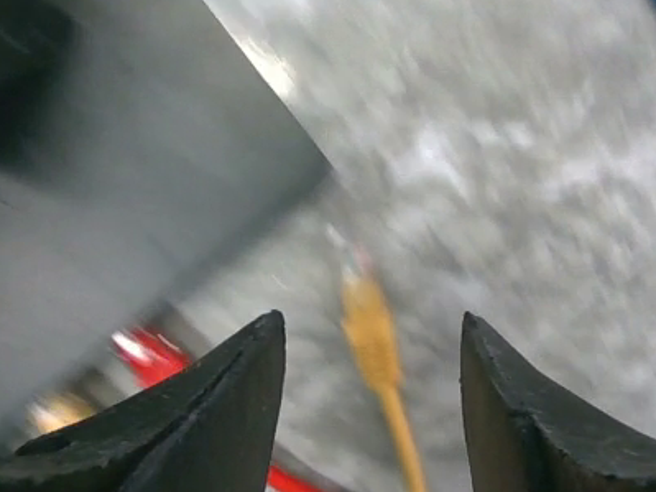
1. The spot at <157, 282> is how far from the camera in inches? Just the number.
7.0
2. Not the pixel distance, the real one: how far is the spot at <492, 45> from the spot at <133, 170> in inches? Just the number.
4.4
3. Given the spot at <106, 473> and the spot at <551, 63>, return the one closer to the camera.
spot at <106, 473>
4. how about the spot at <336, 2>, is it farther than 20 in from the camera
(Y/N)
N
